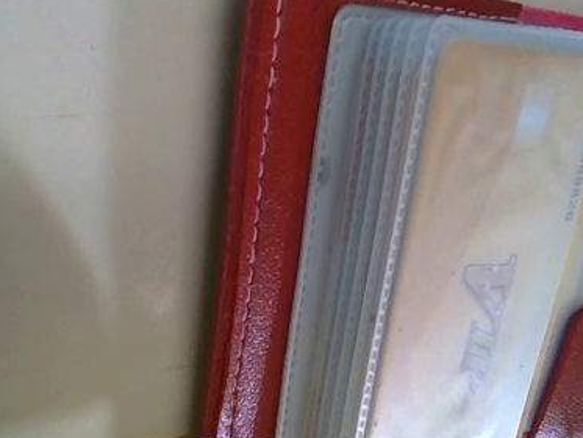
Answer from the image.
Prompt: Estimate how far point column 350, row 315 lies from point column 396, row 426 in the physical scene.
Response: That's roughly 2.6 centimeters.

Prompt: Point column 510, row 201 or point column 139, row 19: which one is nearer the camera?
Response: Point column 139, row 19 is closer to the camera.

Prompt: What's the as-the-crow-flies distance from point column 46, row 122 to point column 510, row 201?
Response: Approximately 7.2 centimeters.

